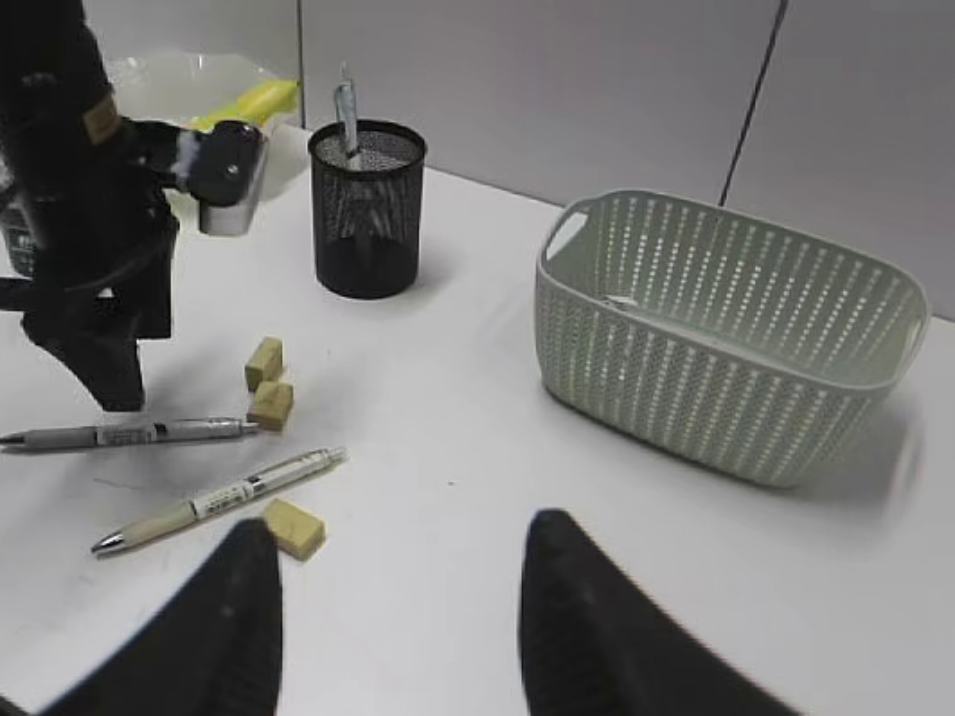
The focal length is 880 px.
* **depth at the eraser at (299, 531):** 45 cm
* **the eraser at (299, 531) L/R:** left
